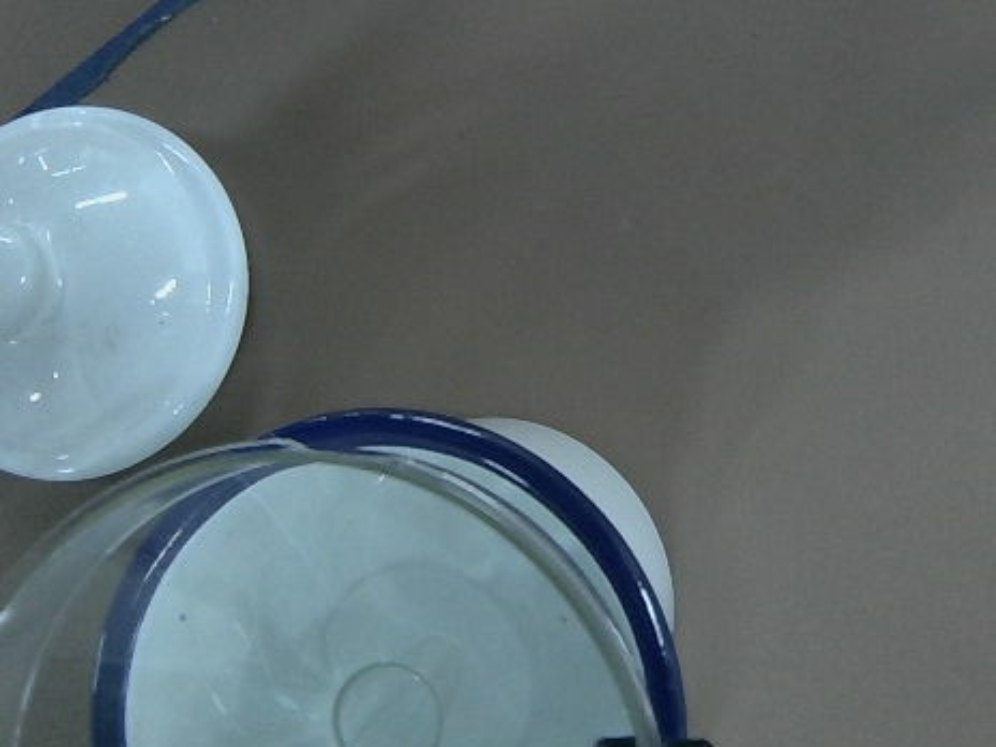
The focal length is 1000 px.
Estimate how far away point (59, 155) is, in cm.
28.4
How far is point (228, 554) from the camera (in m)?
0.20
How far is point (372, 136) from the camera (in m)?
0.30
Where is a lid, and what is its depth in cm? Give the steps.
Location: (76, 284)
Edge pixels: (71, 108), (71, 477)
Apparent size = 477 - 108 = 369 px
Physical size ~ 10.5 cm
Depth = focal length * physical size / apparent size = 1000 * 10.5 / 369 = 28.5 cm
